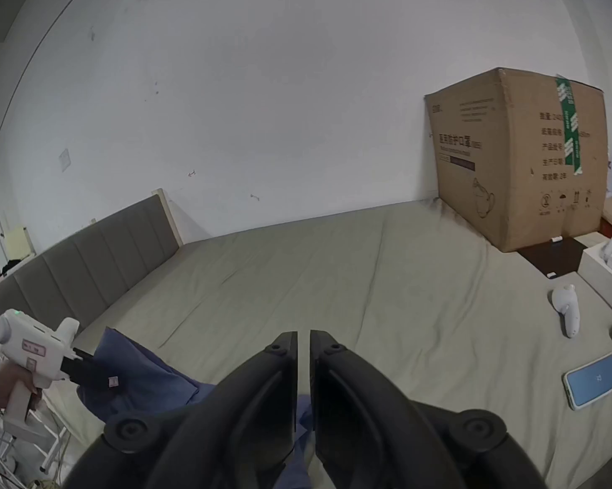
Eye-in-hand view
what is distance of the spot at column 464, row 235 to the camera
66.4 centimetres
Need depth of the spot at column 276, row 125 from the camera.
103.9 centimetres
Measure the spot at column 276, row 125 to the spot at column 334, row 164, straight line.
34.1 centimetres
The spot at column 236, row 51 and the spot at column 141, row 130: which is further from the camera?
the spot at column 141, row 130
